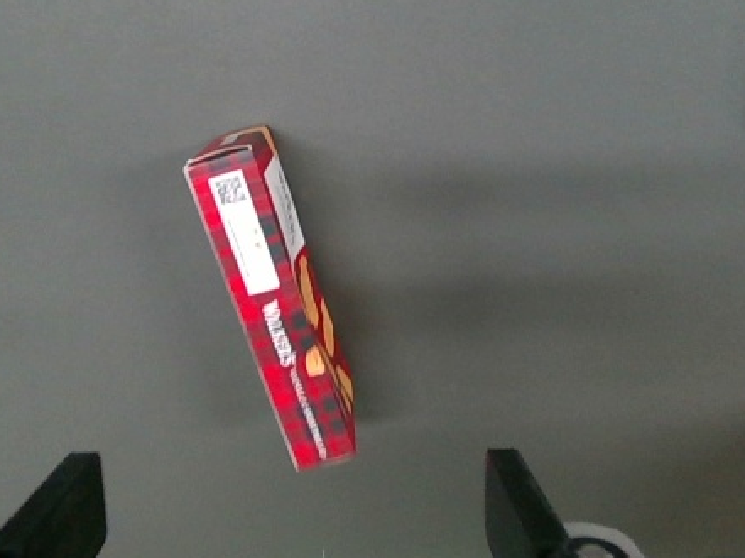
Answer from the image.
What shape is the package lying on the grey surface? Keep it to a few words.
A long rectangular box
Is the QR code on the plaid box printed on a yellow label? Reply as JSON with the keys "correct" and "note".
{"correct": false, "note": "The QR code is on a white label, not a yellow one."}
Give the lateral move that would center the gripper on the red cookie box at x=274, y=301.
My estimate is 25 mm left.
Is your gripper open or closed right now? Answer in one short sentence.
Your gripper is open.
